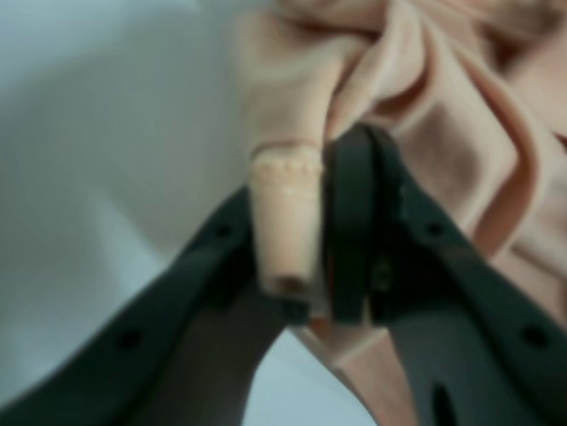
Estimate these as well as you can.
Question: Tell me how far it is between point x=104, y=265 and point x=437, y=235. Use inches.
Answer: about 6 in

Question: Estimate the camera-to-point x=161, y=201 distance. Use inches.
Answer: about 8 in

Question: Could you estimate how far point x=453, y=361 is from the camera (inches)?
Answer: about 3 in

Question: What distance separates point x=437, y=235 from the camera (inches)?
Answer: about 3 in

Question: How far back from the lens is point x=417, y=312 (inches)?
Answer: about 3 in

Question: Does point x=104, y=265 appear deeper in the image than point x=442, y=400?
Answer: yes

